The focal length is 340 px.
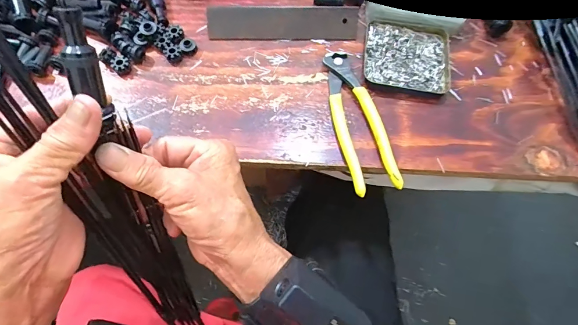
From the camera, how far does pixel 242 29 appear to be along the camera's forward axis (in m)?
0.40

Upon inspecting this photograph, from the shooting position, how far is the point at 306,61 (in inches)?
15.41

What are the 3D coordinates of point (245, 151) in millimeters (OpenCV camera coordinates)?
(-45, -12, 342)

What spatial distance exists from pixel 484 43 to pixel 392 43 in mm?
116

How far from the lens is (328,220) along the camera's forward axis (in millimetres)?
471

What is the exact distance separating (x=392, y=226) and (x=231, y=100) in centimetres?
81.3

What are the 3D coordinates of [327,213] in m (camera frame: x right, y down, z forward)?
(0.054, 0.073, 0.477)

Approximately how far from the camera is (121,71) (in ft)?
1.22

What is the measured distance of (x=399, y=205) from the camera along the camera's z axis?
1.03 m

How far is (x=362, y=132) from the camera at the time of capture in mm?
357

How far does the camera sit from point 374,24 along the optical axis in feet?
1.31

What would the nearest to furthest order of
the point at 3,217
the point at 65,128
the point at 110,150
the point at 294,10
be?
the point at 3,217, the point at 65,128, the point at 110,150, the point at 294,10

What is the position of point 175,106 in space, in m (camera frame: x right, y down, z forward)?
(-0.122, -0.061, 0.362)

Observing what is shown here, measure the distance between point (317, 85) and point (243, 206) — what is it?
19.9 cm

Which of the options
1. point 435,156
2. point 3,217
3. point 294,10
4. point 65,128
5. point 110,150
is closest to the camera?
point 3,217

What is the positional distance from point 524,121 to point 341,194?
228 millimetres

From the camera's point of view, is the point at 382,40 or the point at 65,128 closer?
the point at 65,128

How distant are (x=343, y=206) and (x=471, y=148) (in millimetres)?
172

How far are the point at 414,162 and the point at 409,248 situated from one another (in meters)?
0.74

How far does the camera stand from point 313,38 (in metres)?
0.40

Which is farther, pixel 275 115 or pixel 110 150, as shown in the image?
pixel 275 115

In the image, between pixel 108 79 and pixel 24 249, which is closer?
pixel 24 249

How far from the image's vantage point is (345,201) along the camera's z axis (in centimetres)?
45.6
